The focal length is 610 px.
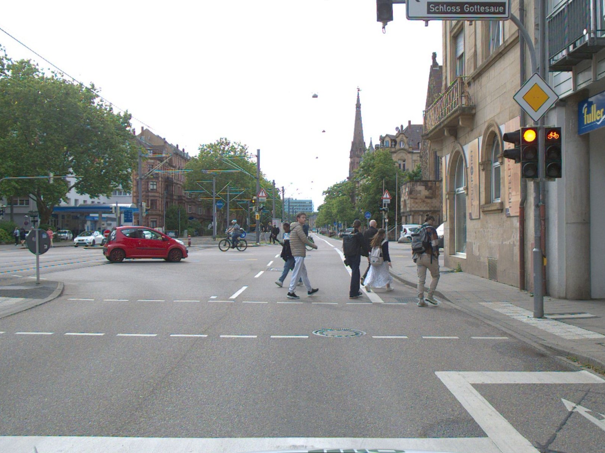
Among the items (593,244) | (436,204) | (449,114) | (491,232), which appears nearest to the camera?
(593,244)

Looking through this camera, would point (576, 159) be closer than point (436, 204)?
Yes

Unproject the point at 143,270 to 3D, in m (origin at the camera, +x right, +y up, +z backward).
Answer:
(-5.46, -1.45, -21.12)

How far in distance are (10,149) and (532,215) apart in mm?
65532

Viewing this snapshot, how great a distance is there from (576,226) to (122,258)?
1821 centimetres

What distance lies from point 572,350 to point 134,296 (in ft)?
29.8

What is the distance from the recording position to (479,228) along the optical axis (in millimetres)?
17543

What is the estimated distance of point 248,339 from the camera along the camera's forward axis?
26.5ft

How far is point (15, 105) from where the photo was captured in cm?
6951

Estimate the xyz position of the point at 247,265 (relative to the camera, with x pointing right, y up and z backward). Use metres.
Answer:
(-2.23, -1.50, -24.84)

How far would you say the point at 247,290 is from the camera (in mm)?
14845

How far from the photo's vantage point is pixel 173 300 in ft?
41.2

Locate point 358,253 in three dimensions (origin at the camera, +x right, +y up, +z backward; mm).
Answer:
(1236, -555, -13360)

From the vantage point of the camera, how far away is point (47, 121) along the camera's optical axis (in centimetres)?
6718

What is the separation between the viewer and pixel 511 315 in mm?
10379

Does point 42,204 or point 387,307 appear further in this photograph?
point 42,204

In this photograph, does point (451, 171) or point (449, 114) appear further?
point (451, 171)

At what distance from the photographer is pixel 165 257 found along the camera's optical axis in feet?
84.3

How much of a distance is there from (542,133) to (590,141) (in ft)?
3.17

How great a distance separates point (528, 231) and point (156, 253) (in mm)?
16329

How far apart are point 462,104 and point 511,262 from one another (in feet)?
21.2

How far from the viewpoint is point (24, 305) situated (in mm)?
11144

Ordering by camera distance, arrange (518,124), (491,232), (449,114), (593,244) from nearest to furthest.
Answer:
(593,244), (518,124), (491,232), (449,114)
